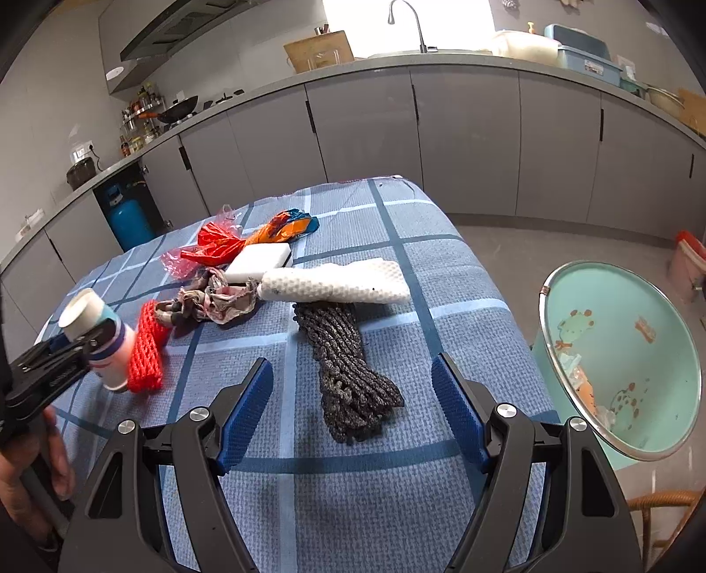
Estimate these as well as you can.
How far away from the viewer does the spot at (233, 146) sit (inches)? 45.0
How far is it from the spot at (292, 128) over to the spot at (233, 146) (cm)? 34.9
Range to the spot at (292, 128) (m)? 1.031
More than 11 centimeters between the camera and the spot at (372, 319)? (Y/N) Y
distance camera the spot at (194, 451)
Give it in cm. 5.5
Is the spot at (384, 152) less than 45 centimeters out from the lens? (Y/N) N
